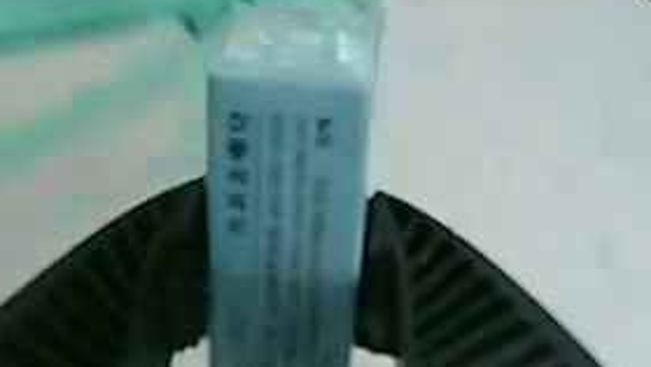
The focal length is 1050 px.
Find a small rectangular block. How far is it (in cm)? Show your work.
Location: (290, 185)
Opposite edges: (208, 260), (357, 269)
Apparent span = √((357 - 208)² + (269 - 260)²) = 149 px
Actual span ≈ 1.8 cm
Distance = focal length · actual span / apparent span = 1050 · 1.8 / 149 = 12.7 cm
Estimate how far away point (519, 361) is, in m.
0.101
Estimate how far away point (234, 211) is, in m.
0.122
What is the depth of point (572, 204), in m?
0.445
